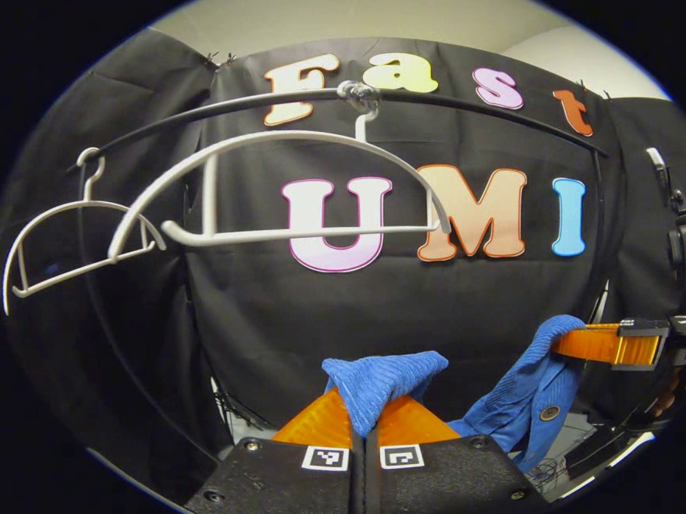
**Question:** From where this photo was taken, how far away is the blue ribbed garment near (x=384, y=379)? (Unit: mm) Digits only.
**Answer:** 113

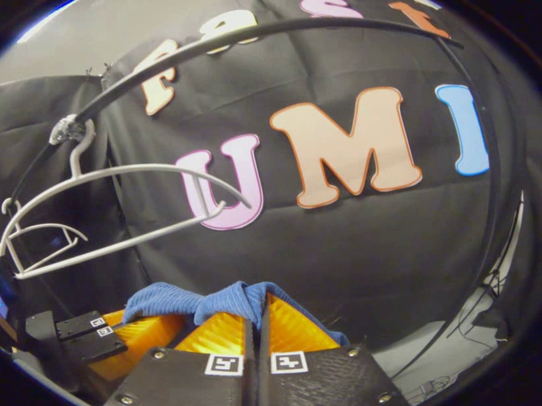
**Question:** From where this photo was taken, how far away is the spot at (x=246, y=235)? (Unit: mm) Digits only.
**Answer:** 617

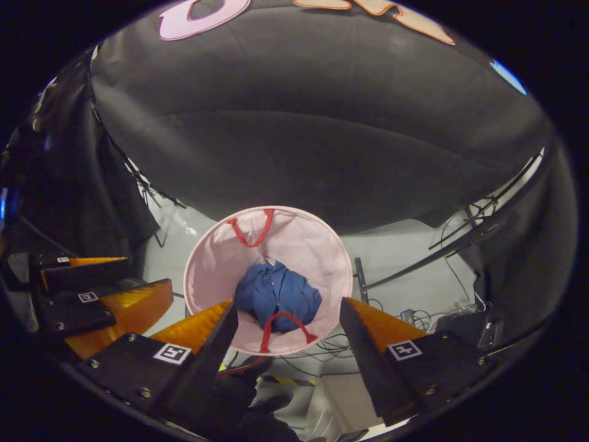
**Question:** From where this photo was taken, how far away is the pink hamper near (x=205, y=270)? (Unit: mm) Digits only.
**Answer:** 413

